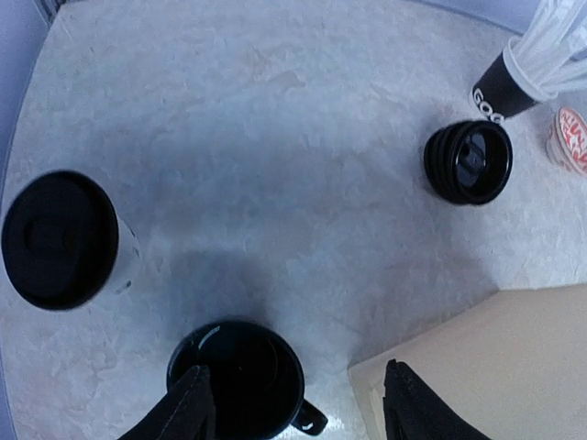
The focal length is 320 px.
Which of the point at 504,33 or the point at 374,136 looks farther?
the point at 504,33

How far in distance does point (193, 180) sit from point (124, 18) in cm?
26.4

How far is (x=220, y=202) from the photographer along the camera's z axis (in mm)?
297

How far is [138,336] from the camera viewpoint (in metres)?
0.256

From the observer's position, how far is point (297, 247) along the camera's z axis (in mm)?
299

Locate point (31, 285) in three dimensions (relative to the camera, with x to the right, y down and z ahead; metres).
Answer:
(-0.155, 0.038, 0.145)

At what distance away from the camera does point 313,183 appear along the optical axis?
31.6 cm

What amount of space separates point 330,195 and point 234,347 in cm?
16.8

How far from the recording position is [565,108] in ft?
1.180

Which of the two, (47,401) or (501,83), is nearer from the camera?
(47,401)

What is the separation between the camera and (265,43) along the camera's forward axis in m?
0.349

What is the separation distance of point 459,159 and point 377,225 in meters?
0.110

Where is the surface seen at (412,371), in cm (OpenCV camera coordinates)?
(3.4, 4.3, 8.2)

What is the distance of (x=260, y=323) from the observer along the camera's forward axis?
278 millimetres

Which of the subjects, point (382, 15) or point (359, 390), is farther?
point (382, 15)

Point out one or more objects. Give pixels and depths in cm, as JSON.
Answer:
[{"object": "dark green mug", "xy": [236, 376], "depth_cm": 24.0}]

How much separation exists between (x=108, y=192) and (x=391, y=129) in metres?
0.308

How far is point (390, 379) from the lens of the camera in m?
0.085
